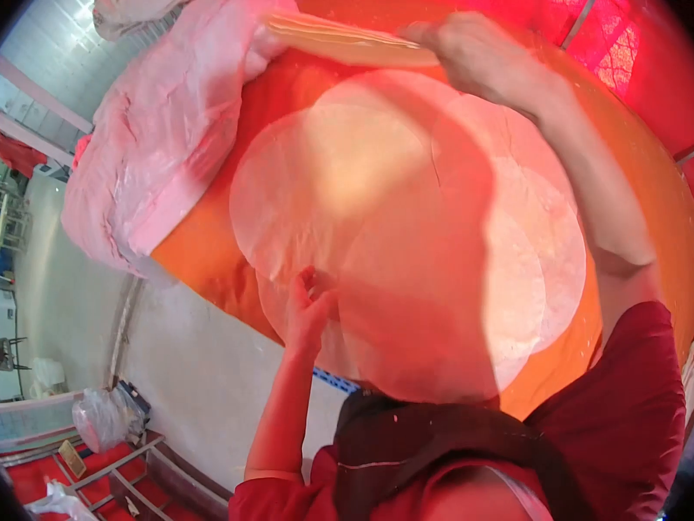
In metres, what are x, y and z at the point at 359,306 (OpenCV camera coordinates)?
(0.020, 0.071, 0.410)

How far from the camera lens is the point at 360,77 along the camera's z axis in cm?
48.8

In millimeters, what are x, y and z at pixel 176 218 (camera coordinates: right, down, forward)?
(-342, -84, 452)

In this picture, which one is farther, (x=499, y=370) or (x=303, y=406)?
(x=499, y=370)

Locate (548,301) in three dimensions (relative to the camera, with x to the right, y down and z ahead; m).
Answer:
(0.378, 0.076, 0.392)

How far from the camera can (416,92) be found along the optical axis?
1.553 feet

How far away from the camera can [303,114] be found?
478 millimetres

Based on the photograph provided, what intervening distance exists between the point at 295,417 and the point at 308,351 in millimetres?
102

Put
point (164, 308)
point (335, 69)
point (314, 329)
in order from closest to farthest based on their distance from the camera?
point (314, 329)
point (335, 69)
point (164, 308)

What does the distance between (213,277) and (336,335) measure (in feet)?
0.806

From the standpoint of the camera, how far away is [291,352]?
29.9cm

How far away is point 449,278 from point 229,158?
1.543ft

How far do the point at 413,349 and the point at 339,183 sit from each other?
30.4 cm

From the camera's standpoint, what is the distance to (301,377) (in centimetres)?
30.6

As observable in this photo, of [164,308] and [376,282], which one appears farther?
[164,308]

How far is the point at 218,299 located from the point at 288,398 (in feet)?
0.776

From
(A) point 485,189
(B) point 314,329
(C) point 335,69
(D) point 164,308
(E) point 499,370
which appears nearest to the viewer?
(B) point 314,329

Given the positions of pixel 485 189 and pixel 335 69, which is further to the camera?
pixel 335 69

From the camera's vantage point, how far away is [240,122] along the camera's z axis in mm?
482

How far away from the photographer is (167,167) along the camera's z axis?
16.74 inches

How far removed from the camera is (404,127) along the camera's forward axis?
461mm

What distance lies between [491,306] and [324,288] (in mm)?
280

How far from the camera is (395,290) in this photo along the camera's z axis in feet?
1.353
